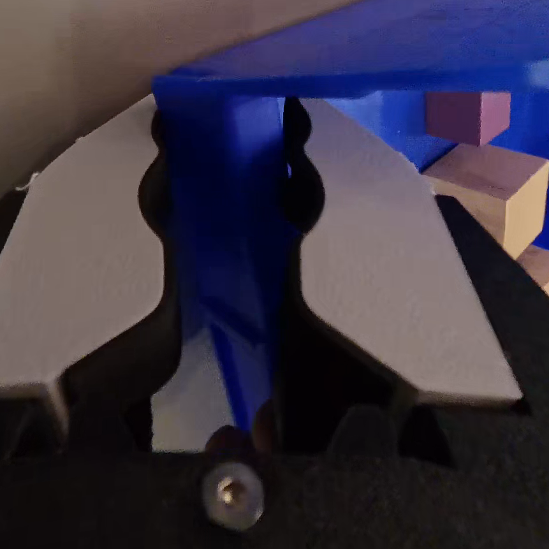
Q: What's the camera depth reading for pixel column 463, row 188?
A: 227 millimeters
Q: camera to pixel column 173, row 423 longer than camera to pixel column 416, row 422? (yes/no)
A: Yes
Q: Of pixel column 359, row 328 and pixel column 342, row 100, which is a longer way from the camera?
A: Pixel column 342, row 100
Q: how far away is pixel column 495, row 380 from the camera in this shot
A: 72 millimeters
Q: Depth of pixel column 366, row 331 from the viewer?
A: 75 millimeters
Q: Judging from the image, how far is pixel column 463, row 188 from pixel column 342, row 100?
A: 74 millimeters
